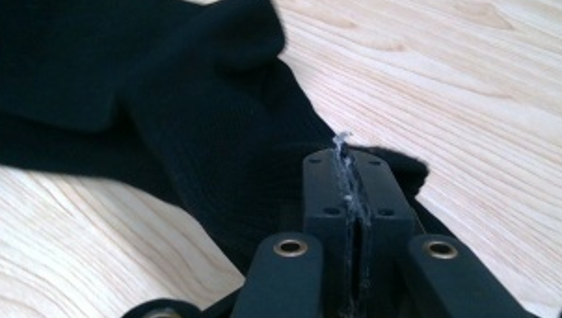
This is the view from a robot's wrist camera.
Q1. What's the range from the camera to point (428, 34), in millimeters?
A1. 239 millimeters

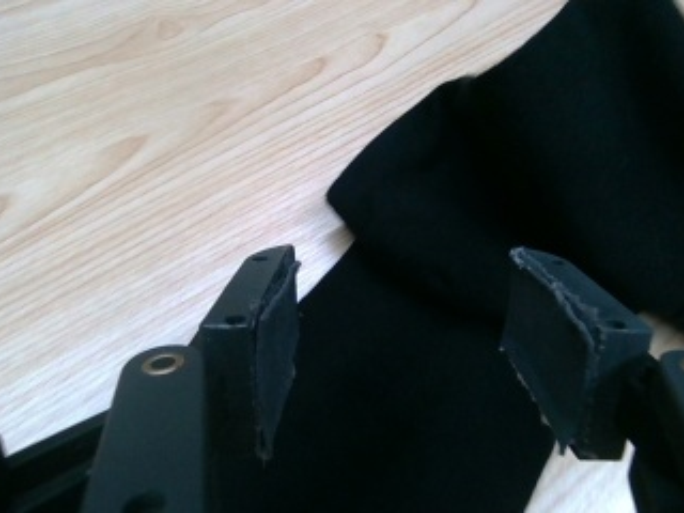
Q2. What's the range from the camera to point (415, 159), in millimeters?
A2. 156 millimeters

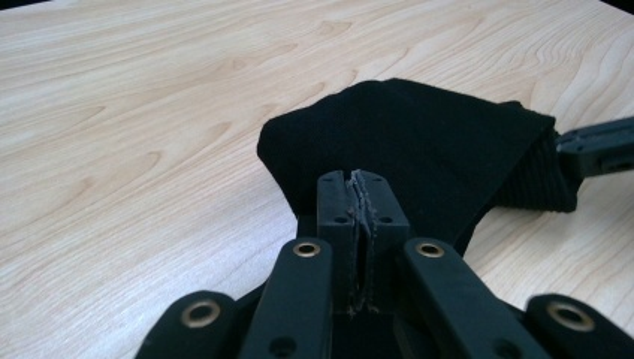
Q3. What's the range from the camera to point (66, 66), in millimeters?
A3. 255 millimeters

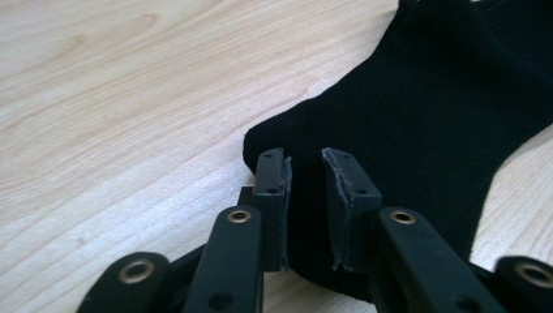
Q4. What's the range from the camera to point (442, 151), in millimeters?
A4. 121 millimeters

